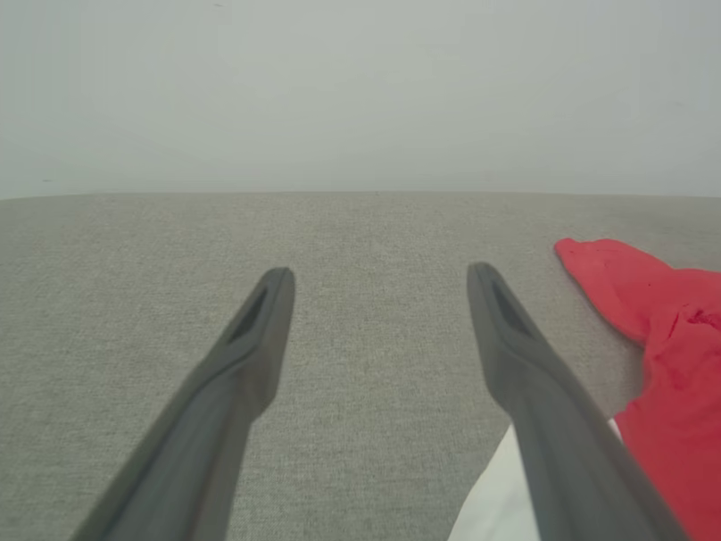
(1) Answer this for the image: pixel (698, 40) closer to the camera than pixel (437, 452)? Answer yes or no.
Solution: no
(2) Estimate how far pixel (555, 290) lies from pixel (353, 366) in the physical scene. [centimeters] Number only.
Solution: 16.5
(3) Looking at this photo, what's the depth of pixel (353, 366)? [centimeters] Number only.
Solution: 26.0
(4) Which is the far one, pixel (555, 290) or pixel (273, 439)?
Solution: pixel (555, 290)
